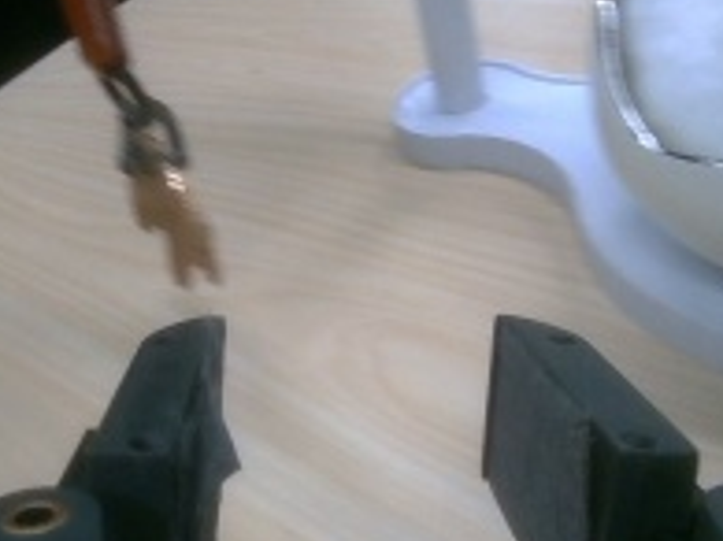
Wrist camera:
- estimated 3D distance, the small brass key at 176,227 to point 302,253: 73 mm.
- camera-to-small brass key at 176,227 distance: 248 mm.
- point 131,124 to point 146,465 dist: 179 mm.
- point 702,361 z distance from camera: 232 mm.
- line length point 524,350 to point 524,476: 14 mm.
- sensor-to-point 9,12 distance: 673 mm.
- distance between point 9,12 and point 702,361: 640 mm.
